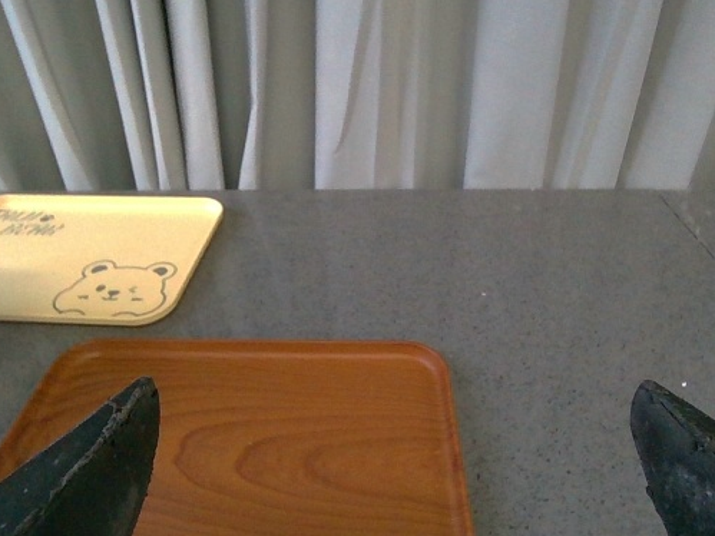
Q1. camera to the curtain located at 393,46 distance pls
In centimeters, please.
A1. 60.1 cm.

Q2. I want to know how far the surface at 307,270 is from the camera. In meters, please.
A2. 0.566 m.

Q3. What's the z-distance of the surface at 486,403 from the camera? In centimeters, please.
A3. 41.8 cm.

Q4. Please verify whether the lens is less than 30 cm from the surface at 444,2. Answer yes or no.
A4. No.

